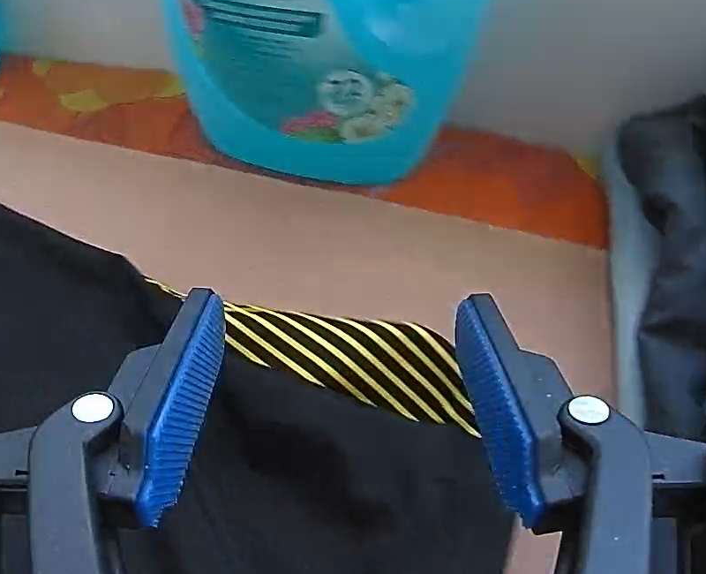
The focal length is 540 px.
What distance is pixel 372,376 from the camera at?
About 208 mm.
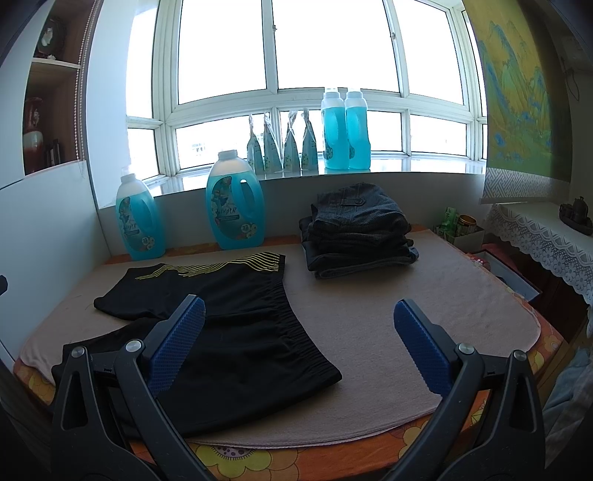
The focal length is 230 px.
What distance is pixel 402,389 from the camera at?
About 215 mm.
